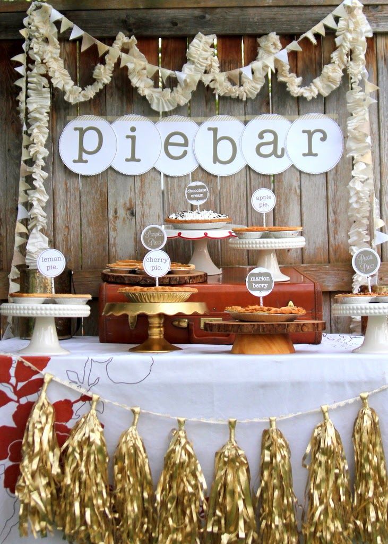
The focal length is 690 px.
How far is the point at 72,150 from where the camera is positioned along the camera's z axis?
3.08 metres

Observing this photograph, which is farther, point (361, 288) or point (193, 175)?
point (193, 175)

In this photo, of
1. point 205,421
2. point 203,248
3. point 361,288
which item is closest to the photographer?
point 205,421

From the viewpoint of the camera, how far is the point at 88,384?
2.08 meters

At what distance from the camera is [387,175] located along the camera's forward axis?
3.05m

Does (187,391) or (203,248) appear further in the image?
(203,248)

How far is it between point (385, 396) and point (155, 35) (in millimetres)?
1907

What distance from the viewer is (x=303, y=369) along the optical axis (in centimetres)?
205

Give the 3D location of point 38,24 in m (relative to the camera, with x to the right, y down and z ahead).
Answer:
(-0.67, -1.07, 2.97)

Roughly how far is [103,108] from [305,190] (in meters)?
0.98

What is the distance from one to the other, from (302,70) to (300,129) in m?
0.27

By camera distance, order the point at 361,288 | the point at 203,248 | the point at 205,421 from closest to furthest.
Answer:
1. the point at 205,421
2. the point at 361,288
3. the point at 203,248

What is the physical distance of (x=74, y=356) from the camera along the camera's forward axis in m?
2.12

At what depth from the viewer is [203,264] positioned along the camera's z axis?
285 cm

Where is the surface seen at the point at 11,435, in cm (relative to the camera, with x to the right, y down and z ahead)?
(-56, 50, 210)

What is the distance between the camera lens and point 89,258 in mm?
3086

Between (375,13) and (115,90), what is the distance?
3.96 ft

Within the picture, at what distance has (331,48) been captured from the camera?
307 centimetres

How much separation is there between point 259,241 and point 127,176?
2.69ft

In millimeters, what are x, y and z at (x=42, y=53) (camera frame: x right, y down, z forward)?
(-662, -950, 2990)

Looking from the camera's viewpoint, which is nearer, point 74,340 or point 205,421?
point 205,421

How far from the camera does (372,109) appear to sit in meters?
3.06

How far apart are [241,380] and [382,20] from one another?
1.88 m
